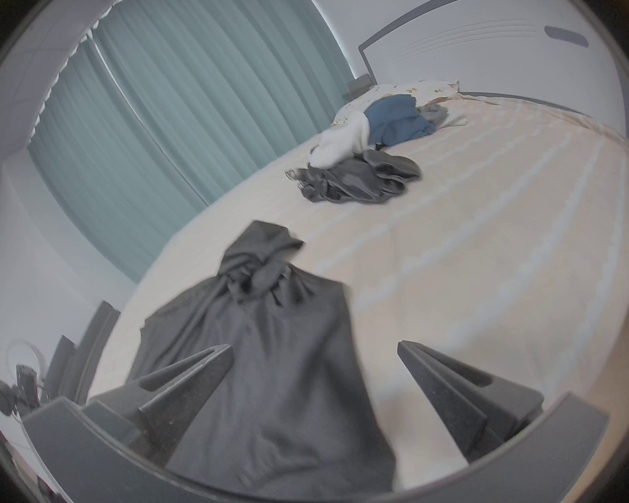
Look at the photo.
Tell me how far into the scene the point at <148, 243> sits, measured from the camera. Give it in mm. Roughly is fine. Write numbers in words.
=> one thousand five hundred seventy-one millimetres
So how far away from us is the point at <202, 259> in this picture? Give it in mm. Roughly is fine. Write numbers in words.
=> four hundred eighty-one millimetres
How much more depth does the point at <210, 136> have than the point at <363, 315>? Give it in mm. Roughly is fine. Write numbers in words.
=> one thousand sixty-six millimetres
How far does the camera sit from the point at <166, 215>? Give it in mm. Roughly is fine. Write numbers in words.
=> one thousand four hundred seventy-nine millimetres
